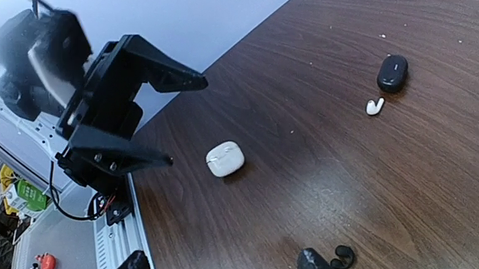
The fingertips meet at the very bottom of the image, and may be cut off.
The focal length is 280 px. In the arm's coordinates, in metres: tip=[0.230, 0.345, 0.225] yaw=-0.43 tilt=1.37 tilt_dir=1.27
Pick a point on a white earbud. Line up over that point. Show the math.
White earbud: at (373, 108)
Where the gripper would land: below the picture
Error right in the picture ≈ 0.114 m
Error up in the picture ≈ 0.232 m
Picture right, in the arm's axes = (cos(yaw), sin(yaw)) = (cos(-0.43), sin(-0.43)) = (0.909, -0.417)
Picture up, in the arm's axes = (-sin(yaw), cos(yaw)) = (0.417, 0.909)
Move = error right × picture right + error up × picture up = 0.114 × (0.909, -0.417) + 0.232 × (0.417, 0.909) = (0.200, 0.163) m
New position = tip + move = (0.230, 0.345) + (0.200, 0.163) = (0.430, 0.508) m
Distance to move = √(0.200² + 0.163²) = 0.258 m
Lined up before the move (within 0.02 m)? 0.258 ≥ 0.02, so no
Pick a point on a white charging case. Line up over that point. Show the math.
White charging case: at (224, 158)
Where the gripper would land: below the picture
Error right in the picture ≈ -0.104 m
Error up in the picture ≈ 0.244 m
Picture right, in the arm's axes = (cos(yaw), sin(yaw)) = (cos(-0.43), sin(-0.43)) = (0.909, -0.417)
Picture up, in the arm's axes = (-sin(yaw), cos(yaw)) = (0.417, 0.909)
Move = error right × picture right + error up × picture up = -0.104 × (0.909, -0.417) + 0.244 × (0.417, 0.909) = (0.007, 0.265) m
New position = tip + move = (0.230, 0.345) + (0.007, 0.265) = (0.237, 0.610) m
Distance to move = √(0.007² + 0.265²) = 0.265 m
Lined up before the move (within 0.02 m)? 0.265 ≥ 0.02, so no
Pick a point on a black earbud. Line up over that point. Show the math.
Black earbud: at (345, 253)
Where the gripper would land: below the picture
Error right in the picture ≈ 0.015 m
Error up in the picture ≈ 0.068 m
Picture right, in the arm's axes = (cos(yaw), sin(yaw)) = (cos(-0.43), sin(-0.43)) = (0.909, -0.417)
Picture up, in the arm's axes = (-sin(yaw), cos(yaw)) = (0.417, 0.909)
Move = error right × picture right + error up × picture up = 0.015 × (0.909, -0.417) + 0.068 × (0.417, 0.909) = (0.042, 0.056) m
New position = tip + move = (0.230, 0.345) + (0.042, 0.056) = (0.272, 0.401) m
Distance to move = √(0.042² + 0.056²) = 0.070 m
Lined up before the move (within 0.02 m)? 0.070 ≥ 0.02, so no
